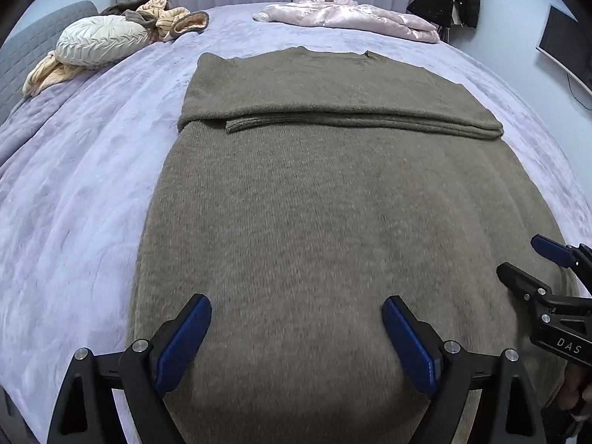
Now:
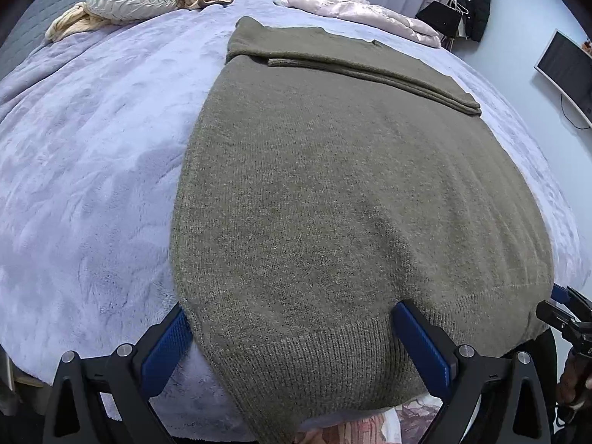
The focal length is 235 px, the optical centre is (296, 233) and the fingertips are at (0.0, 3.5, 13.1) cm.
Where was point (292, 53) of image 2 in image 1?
[257, 107]
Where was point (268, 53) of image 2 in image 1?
[224, 114]
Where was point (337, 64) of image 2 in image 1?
[317, 112]
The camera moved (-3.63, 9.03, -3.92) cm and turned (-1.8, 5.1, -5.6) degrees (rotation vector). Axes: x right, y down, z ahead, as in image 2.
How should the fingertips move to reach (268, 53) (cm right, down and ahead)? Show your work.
Match in image 1: (224, 114)
Lens distortion: large, but it has little effect on this depth
With the camera's turn undone = (224, 114) rotated by (1.8, -5.1, 5.6) degrees = (212, 93)
Shift in x = 212 − 268 = -56 px
Pixels from centre = 212 − 296 = -84 px
Depth = (focal length × move right − pixels from centre × move ahead) / shift = (235 × (-3.63) − (-84) × (-3.92)) / (-56) = (-853.05 − 329.28) / (-56) = -1182.33 / (-56) = 21.1 cm
Right of the camera ≈ -3.3 cm
Down from the camera ≈ -20.8 cm
From the fingertips = (right, down, depth) − fingertips = (-3.3, -20.8, 21.1) − (0.0, 3.5, 13.1) = (-3.3, -24.3, 8.0) cm
Between the fingers? no
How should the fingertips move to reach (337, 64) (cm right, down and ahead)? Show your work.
Match in image 1: (317, 112)
Lens distortion: too large to triangulate
Estimated depth ≈ 22.5 cm
Right of the camera ≈ 4.9 cm
Down from the camera ≈ -20.2 cm
From the fingertips = (right, down, depth) − fingertips = (4.9, -20.2, 22.5) − (0.0, 3.5, 13.1) = (4.9, -23.7, 9.4) cm
Between the fingers? no
